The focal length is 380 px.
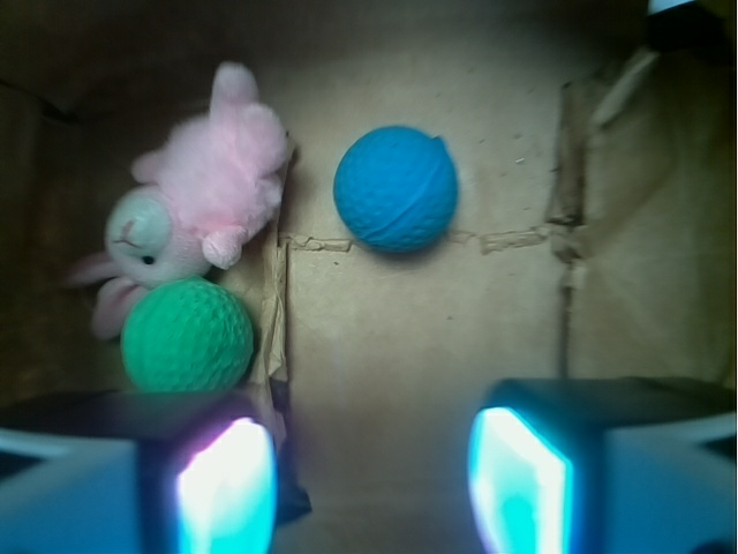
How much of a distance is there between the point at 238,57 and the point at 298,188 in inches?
2.38

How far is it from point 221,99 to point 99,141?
0.246ft

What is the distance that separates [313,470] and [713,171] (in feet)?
0.599

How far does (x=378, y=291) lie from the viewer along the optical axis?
14.3cm

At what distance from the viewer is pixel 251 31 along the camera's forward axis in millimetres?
143

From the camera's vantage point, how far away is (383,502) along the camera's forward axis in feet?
0.456

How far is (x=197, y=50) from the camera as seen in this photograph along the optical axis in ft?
0.473

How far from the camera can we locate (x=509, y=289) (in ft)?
0.455

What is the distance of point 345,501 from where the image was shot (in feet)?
0.460

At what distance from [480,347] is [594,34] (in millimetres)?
127

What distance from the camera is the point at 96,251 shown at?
15.2 centimetres

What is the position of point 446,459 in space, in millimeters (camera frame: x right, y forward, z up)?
(35, 138, -65)

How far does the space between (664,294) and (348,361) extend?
118 mm

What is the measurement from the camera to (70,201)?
0.152 m

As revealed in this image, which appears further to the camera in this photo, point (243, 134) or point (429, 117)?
point (429, 117)

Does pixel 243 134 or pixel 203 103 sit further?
pixel 203 103

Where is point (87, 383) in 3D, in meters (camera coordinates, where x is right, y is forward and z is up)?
(-0.109, 0.151, -0.042)

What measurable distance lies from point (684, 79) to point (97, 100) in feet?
0.729

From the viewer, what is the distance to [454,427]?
0.453 feet

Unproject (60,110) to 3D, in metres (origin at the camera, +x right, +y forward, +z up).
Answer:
(-0.115, 0.140, 0.068)
